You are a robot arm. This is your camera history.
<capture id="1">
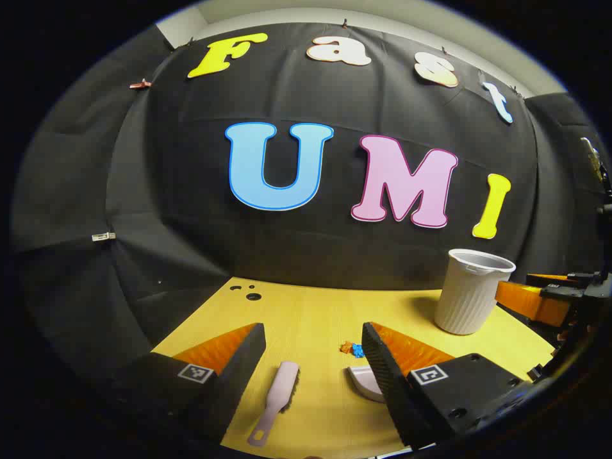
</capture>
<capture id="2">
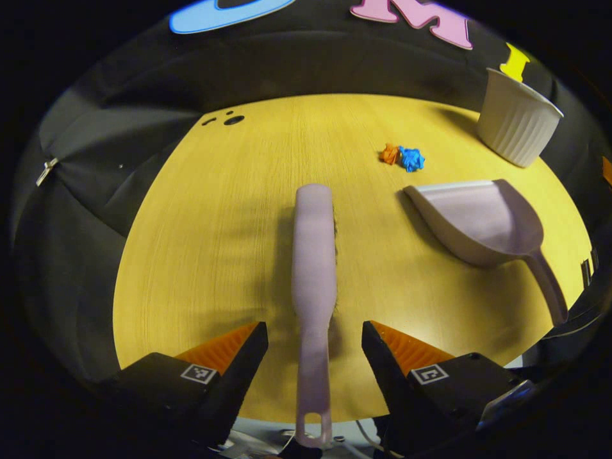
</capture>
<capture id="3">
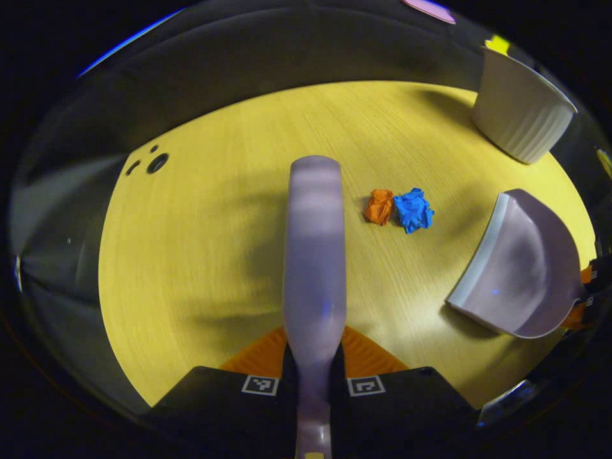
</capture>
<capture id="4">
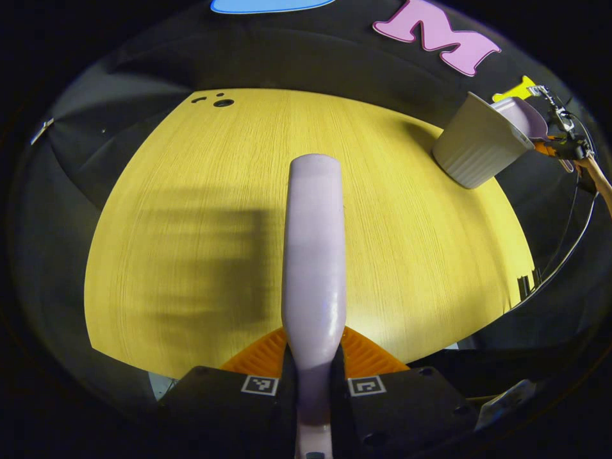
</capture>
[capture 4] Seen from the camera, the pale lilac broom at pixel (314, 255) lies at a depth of 4.3 inches.
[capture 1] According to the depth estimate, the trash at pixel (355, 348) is 15.8 inches from the camera.
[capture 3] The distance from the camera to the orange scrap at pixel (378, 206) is 7.6 inches.
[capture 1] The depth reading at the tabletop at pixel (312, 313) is 22.7 inches.
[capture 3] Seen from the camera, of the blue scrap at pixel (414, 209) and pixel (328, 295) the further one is the blue scrap at pixel (414, 209).
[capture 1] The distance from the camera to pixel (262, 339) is 5.1 inches.
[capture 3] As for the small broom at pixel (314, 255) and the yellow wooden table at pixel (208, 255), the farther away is the yellow wooden table.
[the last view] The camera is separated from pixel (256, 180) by 11.1 inches.
